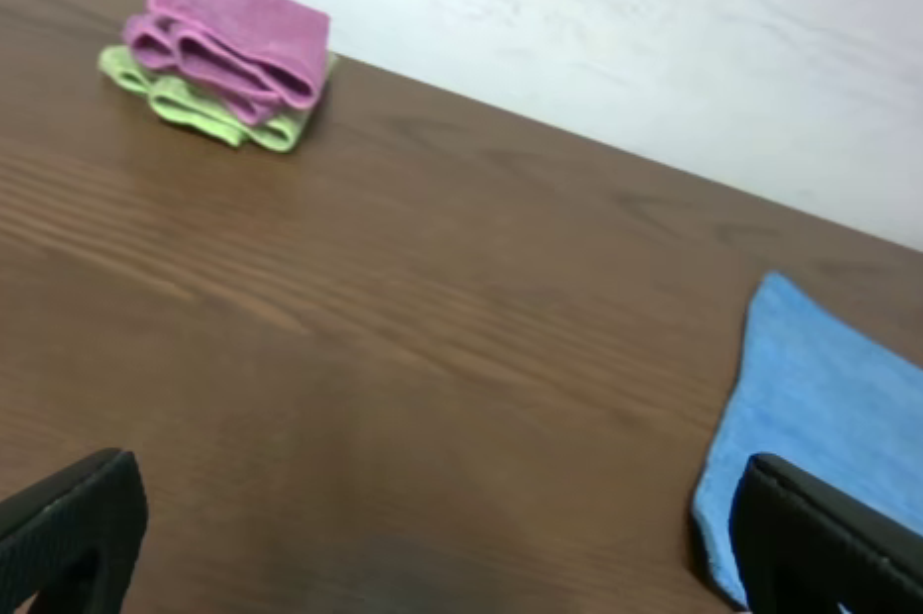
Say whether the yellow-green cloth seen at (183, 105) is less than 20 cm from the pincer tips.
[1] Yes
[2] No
[2]
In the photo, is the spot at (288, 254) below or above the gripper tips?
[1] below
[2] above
[2]
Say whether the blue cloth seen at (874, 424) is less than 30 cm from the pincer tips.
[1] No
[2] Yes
[1]
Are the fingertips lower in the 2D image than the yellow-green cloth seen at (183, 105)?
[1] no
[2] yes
[2]
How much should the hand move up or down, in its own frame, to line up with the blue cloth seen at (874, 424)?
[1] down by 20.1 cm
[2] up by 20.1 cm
[1]
